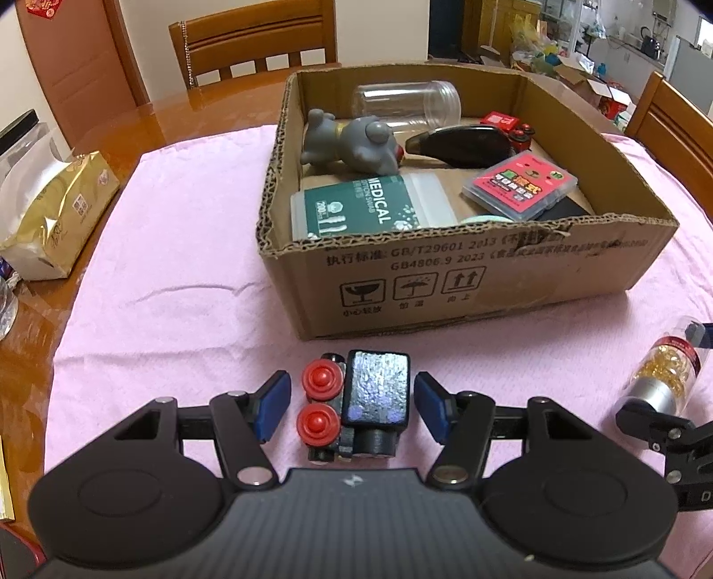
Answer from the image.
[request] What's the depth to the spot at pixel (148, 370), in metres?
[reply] About 0.176 metres from the camera.
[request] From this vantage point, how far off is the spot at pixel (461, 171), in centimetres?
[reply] I'd estimate 23.9 centimetres.
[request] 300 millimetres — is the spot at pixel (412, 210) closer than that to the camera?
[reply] yes
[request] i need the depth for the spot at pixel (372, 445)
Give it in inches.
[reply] 5.0 inches.
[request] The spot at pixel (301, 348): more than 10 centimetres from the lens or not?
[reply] yes
